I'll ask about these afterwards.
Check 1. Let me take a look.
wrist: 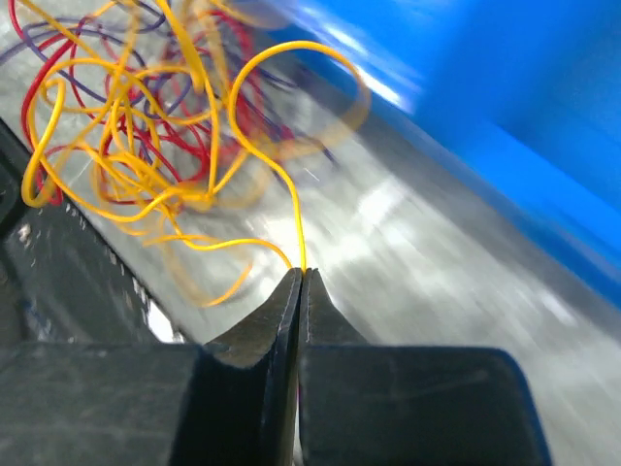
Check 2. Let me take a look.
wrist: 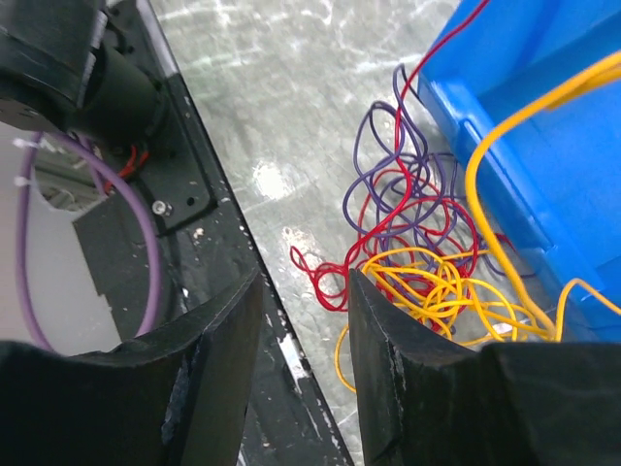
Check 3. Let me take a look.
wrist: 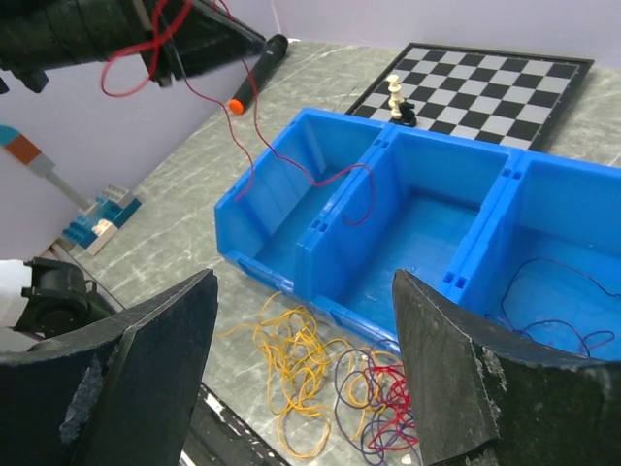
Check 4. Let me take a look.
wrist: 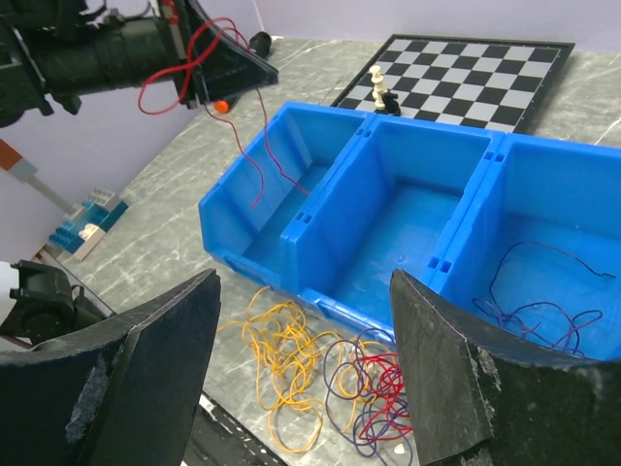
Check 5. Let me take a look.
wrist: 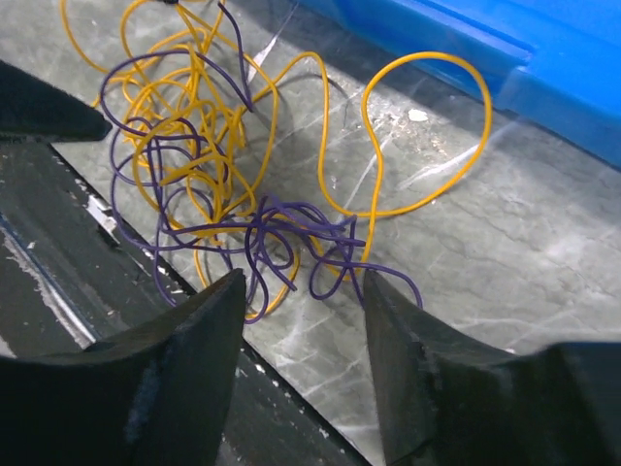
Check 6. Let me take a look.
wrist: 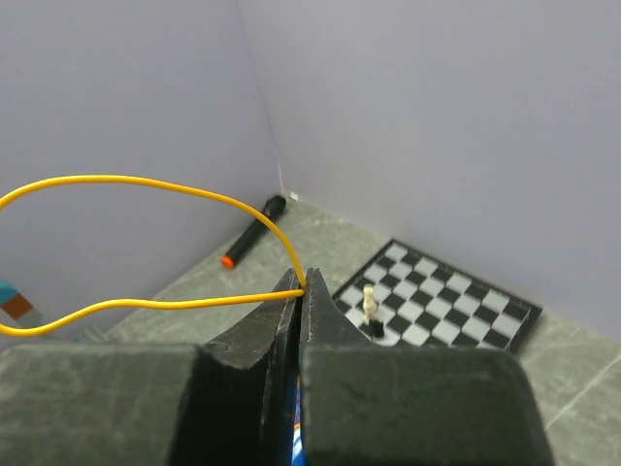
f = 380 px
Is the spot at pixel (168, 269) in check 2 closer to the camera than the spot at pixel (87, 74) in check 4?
Yes.

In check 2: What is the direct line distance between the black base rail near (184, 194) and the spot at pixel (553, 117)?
0.248 meters.

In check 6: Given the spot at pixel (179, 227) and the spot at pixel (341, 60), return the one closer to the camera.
The spot at pixel (341, 60).

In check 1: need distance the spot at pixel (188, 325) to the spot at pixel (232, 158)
0.091 meters.

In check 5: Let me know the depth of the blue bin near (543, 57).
0.100 meters.

